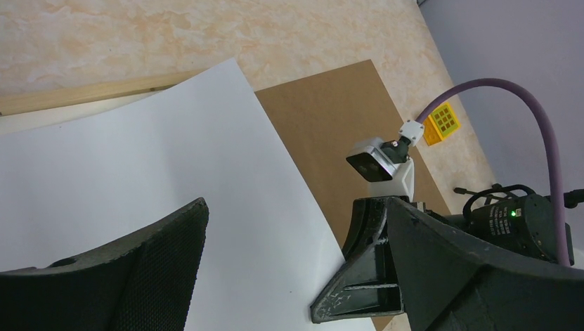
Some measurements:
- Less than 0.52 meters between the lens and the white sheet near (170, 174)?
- Yes
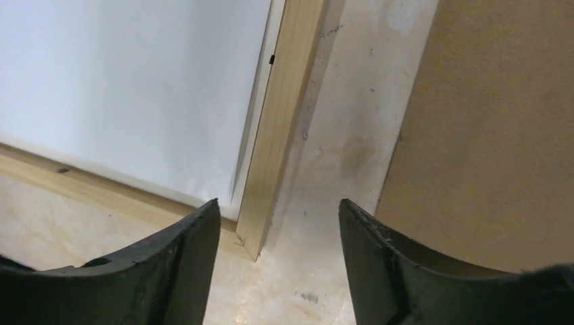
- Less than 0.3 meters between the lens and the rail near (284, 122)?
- Yes
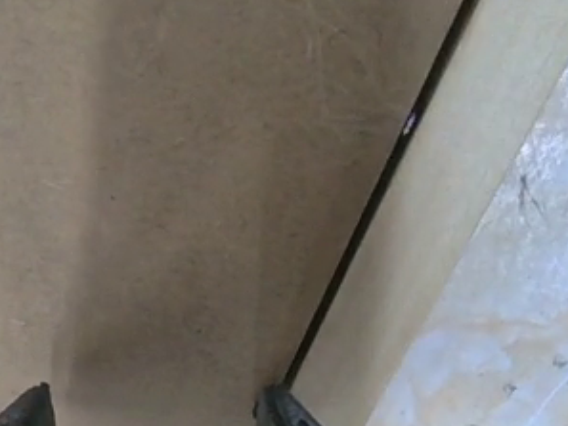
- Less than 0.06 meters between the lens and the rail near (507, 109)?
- No
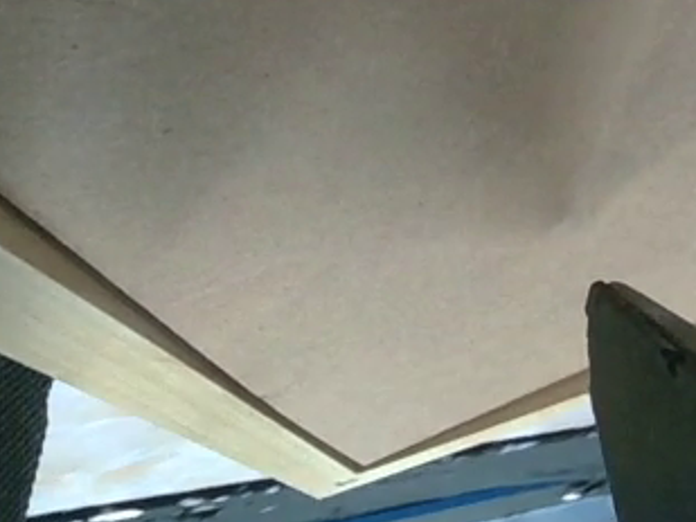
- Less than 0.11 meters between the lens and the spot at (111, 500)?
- No
